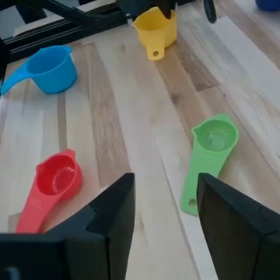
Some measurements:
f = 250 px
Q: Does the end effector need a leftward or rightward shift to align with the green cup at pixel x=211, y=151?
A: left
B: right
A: B
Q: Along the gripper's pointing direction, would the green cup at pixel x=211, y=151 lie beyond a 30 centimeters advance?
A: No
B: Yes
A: A
